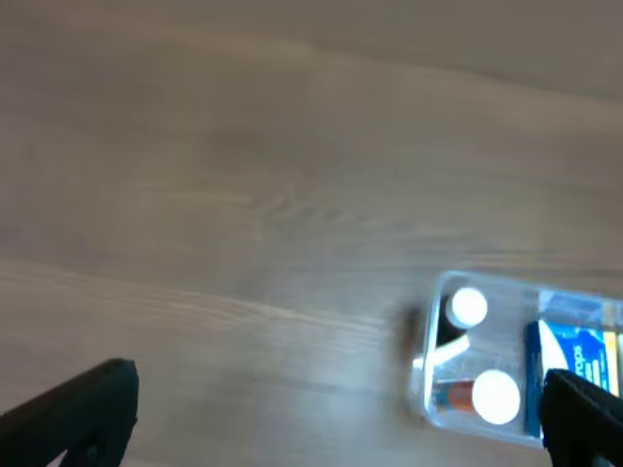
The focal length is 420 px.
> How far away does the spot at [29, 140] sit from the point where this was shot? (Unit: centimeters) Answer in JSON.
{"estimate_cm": 51.7}
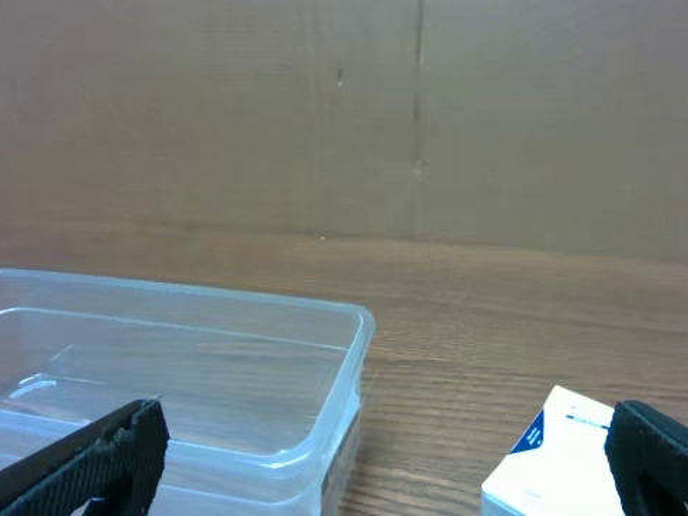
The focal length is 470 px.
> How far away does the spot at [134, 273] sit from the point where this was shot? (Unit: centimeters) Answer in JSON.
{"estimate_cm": 60.3}
